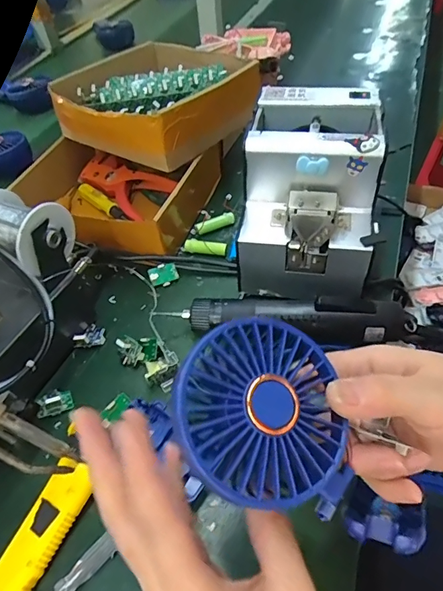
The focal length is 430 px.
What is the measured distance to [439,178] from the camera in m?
1.44

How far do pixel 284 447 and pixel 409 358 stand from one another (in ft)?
0.31

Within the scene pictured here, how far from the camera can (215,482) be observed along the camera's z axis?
0.606 feet

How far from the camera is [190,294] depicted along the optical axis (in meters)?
0.47

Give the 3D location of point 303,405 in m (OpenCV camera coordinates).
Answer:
(0.040, 0.053, 0.208)

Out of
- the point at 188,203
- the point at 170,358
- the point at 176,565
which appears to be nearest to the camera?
the point at 176,565

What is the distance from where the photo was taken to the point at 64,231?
38.7cm

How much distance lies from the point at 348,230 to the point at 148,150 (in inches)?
9.50

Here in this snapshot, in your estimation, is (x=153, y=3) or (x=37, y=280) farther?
(x=153, y=3)

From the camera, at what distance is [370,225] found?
39.4cm

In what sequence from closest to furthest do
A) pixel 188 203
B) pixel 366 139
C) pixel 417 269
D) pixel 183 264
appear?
pixel 366 139, pixel 183 264, pixel 188 203, pixel 417 269

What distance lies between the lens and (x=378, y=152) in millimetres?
371

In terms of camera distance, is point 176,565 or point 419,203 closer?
point 176,565

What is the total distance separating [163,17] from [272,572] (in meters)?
1.53

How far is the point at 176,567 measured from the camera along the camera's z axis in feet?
0.60

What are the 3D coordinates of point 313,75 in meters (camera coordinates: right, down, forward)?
(0.233, -0.556, 1.082)

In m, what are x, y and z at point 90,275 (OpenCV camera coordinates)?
(-0.151, -0.024, 0.495)

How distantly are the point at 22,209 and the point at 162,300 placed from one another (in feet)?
0.54

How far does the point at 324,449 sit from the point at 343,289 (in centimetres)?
23.4

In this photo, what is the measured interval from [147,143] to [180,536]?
1.318 ft

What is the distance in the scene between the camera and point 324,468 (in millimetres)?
202

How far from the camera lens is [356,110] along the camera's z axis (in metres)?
0.42
